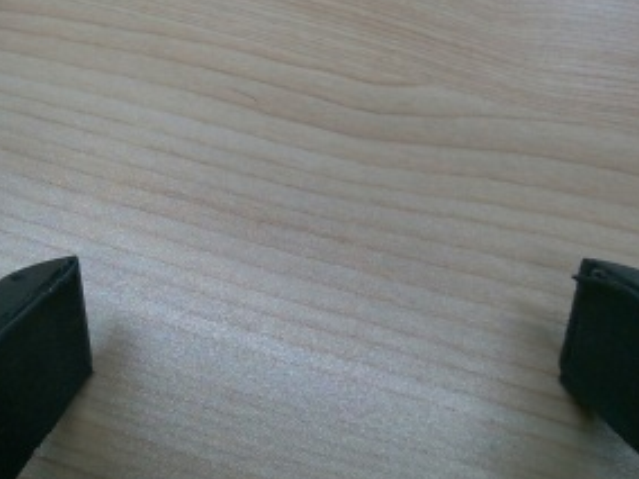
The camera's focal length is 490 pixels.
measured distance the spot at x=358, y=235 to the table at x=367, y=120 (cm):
3.3
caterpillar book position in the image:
no caterpillar book in view
